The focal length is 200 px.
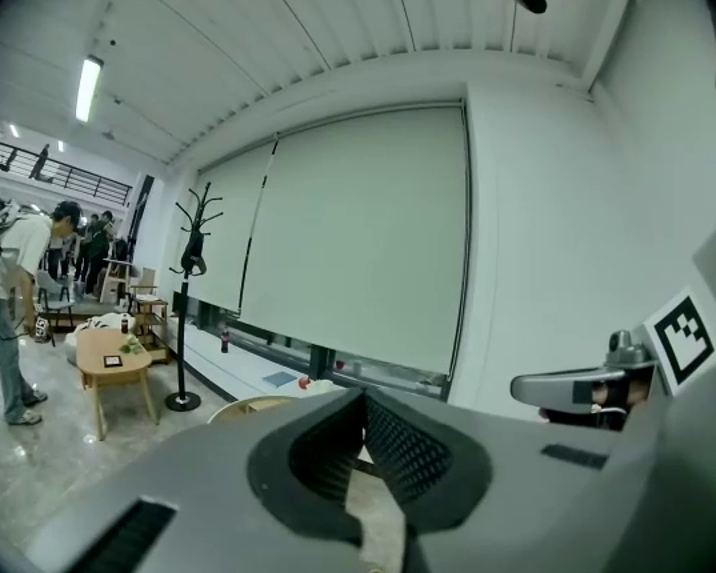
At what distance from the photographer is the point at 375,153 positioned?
132.7cm

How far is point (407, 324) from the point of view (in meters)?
1.138

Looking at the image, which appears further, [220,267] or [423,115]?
[220,267]

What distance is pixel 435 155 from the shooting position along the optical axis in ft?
3.833

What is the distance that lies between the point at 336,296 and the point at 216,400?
1405mm

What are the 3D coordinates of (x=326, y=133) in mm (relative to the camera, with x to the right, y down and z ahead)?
(-291, -1348, 1525)

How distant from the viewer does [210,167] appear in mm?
2266

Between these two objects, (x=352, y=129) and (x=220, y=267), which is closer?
(x=352, y=129)

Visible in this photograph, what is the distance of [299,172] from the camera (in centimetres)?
157.1

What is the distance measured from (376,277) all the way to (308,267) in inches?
20.28

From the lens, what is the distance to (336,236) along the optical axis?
1364 mm

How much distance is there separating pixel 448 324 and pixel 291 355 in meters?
1.346

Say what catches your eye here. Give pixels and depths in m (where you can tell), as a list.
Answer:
- coat stand [186, 299]: 1.249 m
- person [2, 327]

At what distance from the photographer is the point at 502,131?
0.834 metres

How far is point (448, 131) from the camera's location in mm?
1145

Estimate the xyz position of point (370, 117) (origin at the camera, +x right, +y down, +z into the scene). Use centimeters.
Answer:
(8.7, -139.9, 138.3)

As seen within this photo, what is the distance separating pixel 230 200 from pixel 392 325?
2.128 metres

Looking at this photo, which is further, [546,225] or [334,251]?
[334,251]
